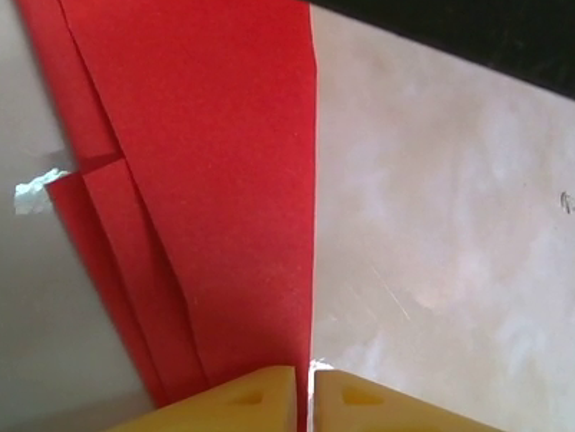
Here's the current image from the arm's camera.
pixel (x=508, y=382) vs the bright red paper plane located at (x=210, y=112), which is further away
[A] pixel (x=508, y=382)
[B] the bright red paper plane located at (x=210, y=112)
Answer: A
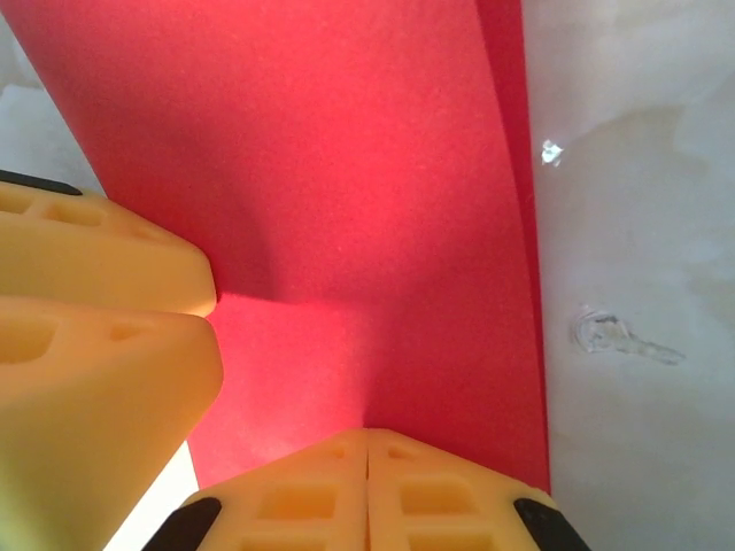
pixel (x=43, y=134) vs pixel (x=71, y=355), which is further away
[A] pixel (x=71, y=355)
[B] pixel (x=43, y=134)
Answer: B
